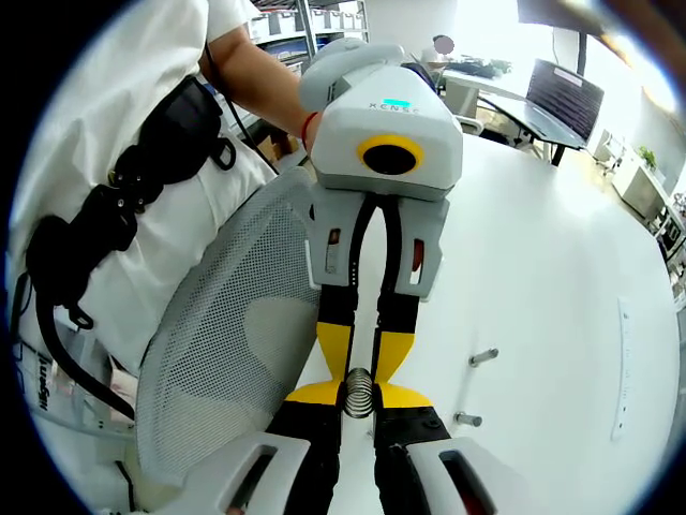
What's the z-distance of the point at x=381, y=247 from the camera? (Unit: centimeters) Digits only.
34.9
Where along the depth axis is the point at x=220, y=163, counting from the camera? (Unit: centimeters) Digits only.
17.2
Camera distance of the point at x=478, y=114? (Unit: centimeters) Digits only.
217.3
